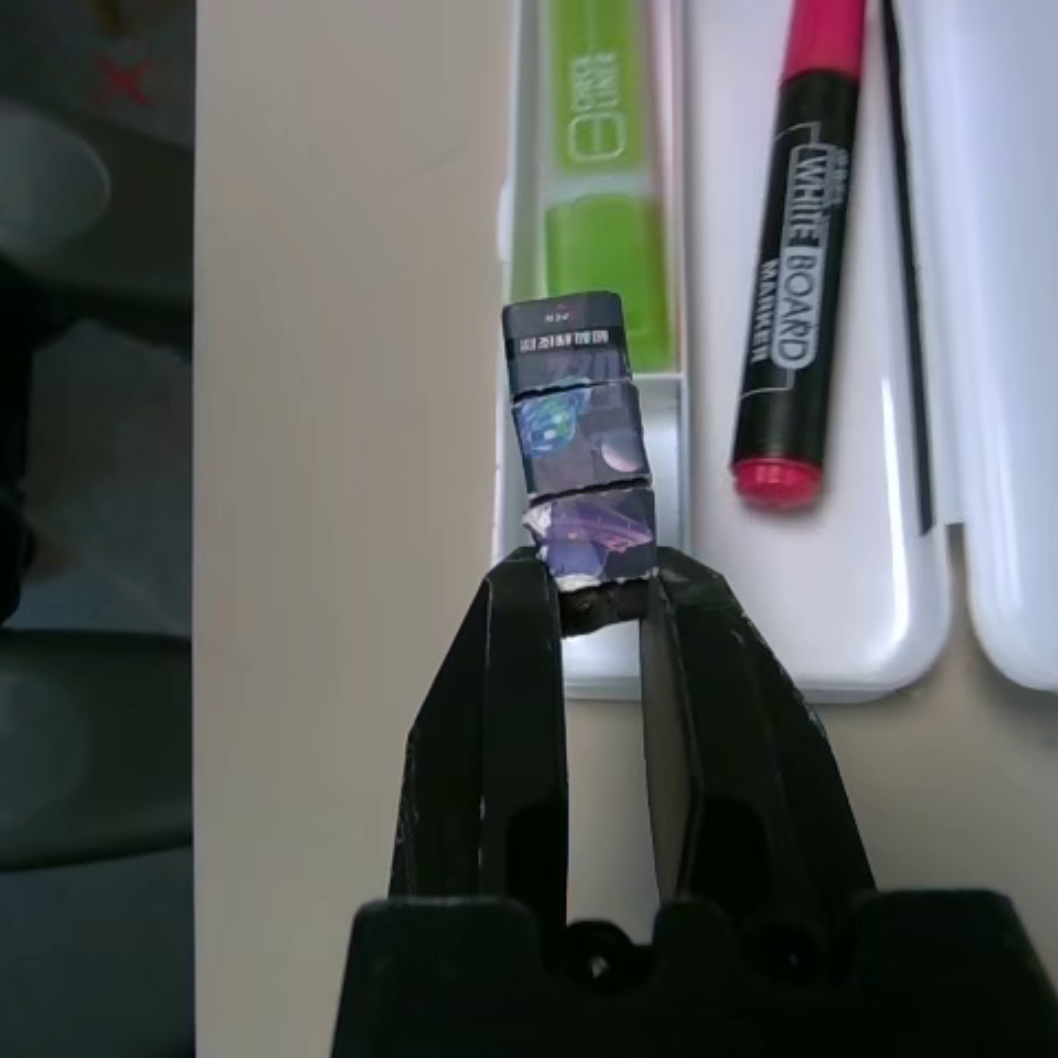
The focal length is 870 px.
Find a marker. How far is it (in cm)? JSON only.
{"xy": [783, 417], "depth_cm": 15.8}
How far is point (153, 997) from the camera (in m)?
0.960
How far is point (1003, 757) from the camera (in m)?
0.157
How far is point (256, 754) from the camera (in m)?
0.179
